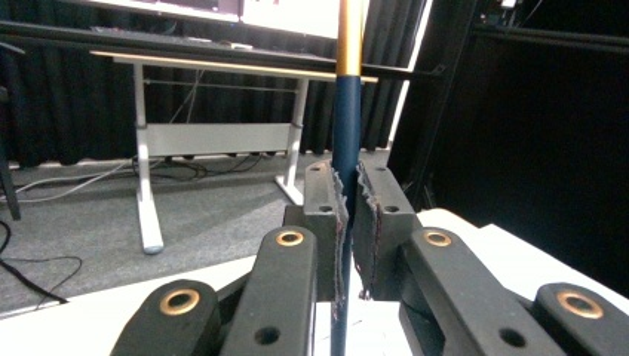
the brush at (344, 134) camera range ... 4.1 inches
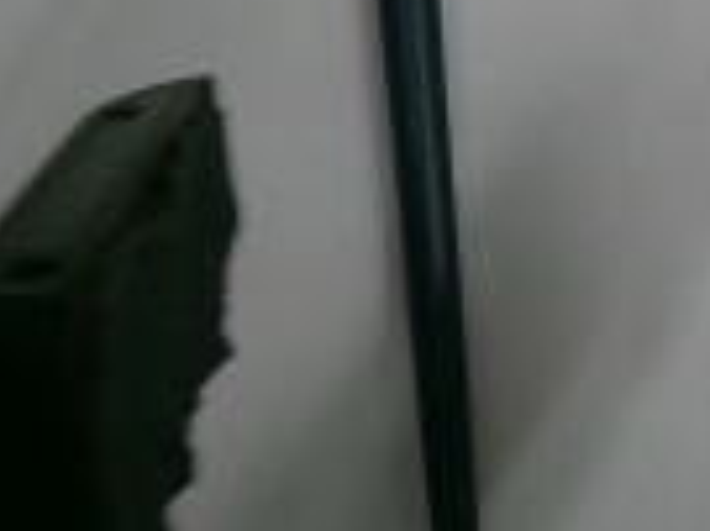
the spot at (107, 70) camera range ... 5.9 inches
